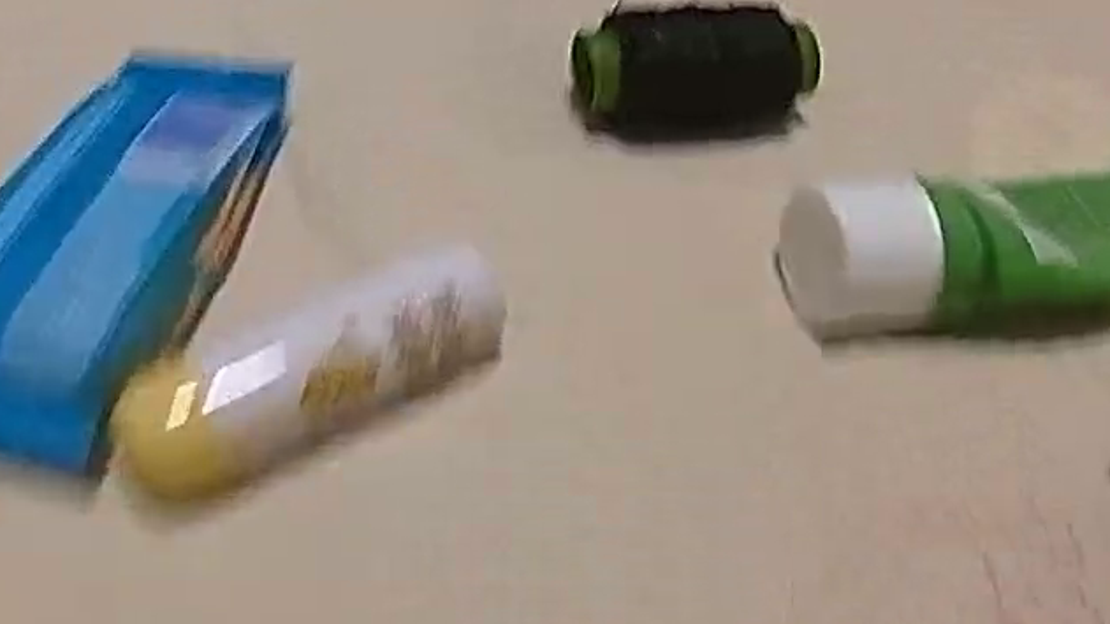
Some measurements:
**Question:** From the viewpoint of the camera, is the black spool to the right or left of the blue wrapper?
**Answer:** right

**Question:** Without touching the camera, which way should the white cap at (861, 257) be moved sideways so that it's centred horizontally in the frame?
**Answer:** left

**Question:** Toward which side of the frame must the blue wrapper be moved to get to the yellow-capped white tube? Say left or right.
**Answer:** right

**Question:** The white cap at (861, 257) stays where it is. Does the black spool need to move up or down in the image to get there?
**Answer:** down

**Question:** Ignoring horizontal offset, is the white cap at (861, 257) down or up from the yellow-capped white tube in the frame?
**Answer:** up

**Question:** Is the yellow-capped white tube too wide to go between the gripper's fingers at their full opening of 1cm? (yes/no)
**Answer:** yes

